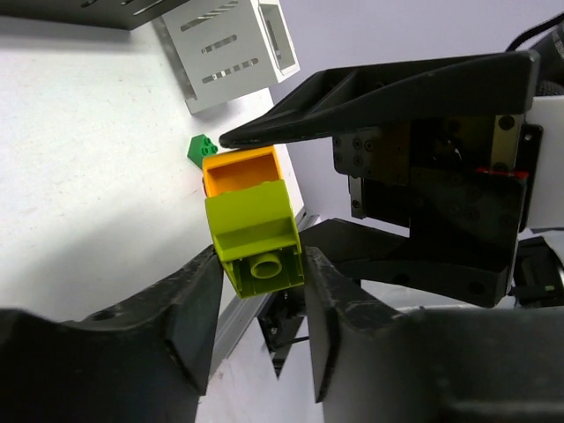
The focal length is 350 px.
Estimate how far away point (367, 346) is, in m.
0.05
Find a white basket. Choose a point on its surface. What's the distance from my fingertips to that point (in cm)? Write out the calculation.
Where the fingertips would meet: pixel (262, 253), depth ≈ 14.9 cm
White basket: pixel (233, 46), depth ≈ 39.7 cm
Ahead = object depth − fingertip depth = 39.7 − 14.9 = 24.8 cm
Right of the fingertips ≈ -4.2 cm
Down from the fingertips ≈ -21.1 cm
Total distance = √(ahead² + right² + down²) = √(24.8² + (-4.2)² + (-21.1)²) = 32.8 cm
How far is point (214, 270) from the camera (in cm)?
12.3
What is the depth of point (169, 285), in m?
0.10
